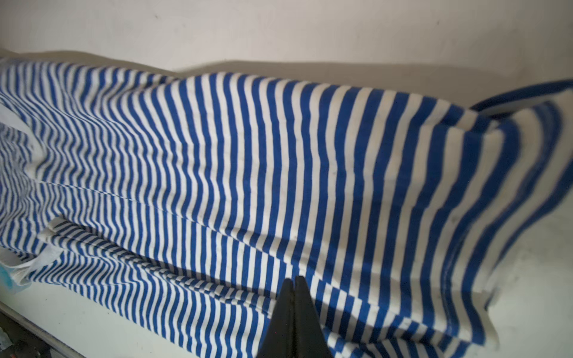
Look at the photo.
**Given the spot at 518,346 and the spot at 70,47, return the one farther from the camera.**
the spot at 70,47

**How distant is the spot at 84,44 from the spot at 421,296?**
264mm

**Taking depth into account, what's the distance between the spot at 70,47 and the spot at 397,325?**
283mm

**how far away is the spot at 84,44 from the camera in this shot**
143mm

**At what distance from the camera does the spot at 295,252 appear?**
126mm

